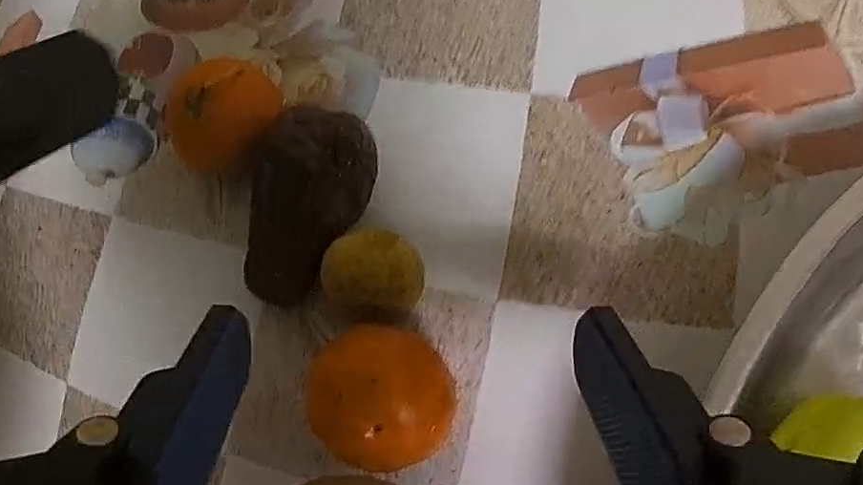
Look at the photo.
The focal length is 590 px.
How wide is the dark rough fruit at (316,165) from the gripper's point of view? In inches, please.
1.1 in
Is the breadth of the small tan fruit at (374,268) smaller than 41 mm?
yes
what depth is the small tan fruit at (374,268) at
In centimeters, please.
14.2 cm
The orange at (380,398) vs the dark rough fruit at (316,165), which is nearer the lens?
the orange
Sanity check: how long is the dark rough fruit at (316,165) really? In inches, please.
2.1 in
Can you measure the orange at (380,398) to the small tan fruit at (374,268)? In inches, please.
1.3 in
